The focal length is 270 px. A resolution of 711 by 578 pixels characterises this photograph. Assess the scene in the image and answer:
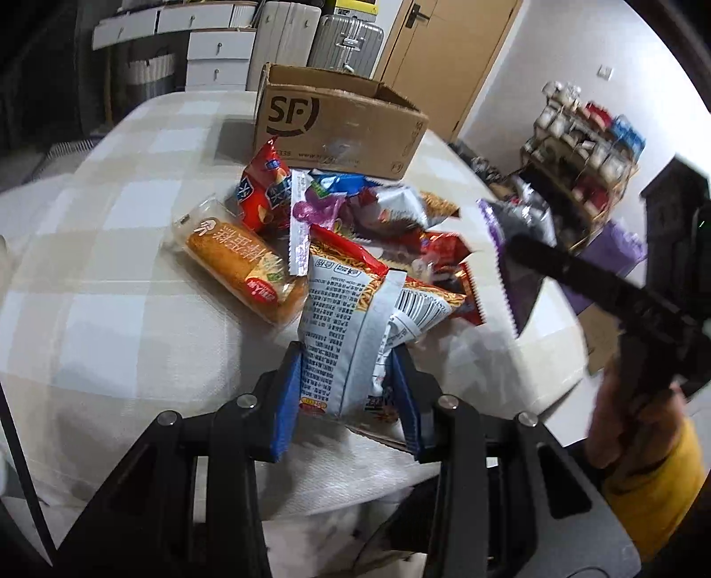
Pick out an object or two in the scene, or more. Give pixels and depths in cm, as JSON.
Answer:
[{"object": "open SF cardboard box", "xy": [338, 120], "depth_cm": 26.0}, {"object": "red packet", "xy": [262, 196], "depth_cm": 21.9}, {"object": "white noodle snack bag", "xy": [356, 320], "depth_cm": 10.1}, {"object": "orange bread packet", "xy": [240, 262], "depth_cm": 17.4}]

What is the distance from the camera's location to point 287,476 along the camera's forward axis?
12.8cm

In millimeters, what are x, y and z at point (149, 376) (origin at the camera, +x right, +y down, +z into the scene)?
(-131, 63, 134)

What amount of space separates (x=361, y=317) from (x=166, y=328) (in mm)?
147

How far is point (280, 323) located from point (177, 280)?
0.095m

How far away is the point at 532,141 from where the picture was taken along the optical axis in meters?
1.629

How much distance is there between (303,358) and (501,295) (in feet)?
0.914

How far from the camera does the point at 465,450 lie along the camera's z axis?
2.07 inches

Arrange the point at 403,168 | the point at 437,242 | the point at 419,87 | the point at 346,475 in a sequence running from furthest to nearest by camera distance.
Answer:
the point at 419,87 > the point at 403,168 > the point at 437,242 > the point at 346,475

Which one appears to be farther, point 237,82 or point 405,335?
point 237,82

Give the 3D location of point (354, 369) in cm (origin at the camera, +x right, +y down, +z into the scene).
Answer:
(0.2, 3.3, 9.7)

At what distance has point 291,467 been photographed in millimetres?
133

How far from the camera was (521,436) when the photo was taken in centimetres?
5.3

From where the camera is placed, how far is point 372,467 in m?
0.146

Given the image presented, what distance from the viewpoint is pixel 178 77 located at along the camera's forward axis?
1275mm

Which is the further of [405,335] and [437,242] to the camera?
[437,242]

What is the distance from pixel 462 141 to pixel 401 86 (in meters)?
1.125

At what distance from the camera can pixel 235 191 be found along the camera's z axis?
0.874ft
